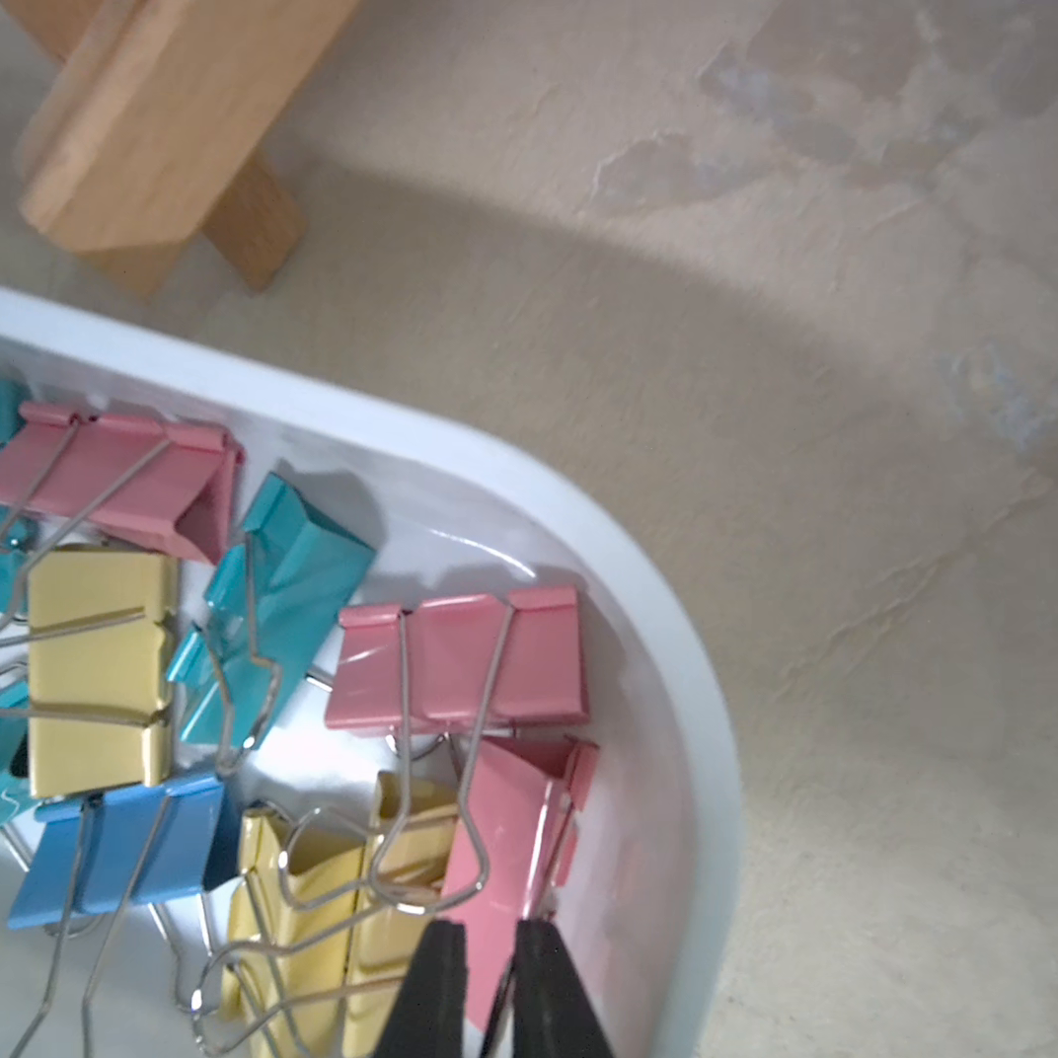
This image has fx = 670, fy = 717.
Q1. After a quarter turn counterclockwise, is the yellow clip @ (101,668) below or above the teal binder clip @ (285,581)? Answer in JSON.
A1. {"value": "below"}

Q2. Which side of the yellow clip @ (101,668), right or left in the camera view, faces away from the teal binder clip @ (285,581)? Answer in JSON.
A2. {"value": "left"}

